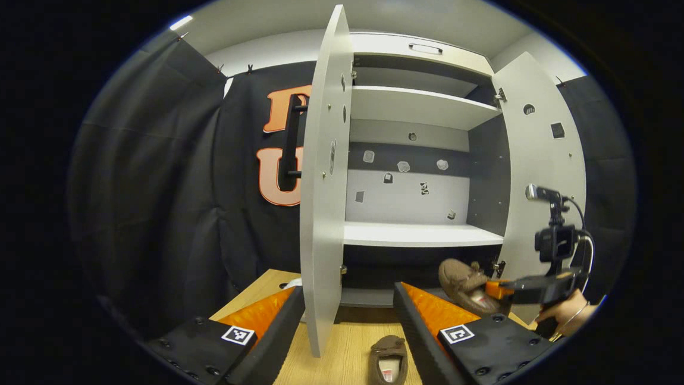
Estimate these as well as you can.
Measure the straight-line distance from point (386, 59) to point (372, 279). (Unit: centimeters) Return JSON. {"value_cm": 85.8}
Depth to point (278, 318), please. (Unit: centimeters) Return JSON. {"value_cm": 9.0}
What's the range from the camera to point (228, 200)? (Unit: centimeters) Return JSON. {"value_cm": 89.9}
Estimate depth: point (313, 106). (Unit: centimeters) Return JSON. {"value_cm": 19.1}
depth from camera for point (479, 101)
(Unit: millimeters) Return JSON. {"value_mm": 533}
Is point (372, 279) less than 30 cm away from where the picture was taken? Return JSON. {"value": false}
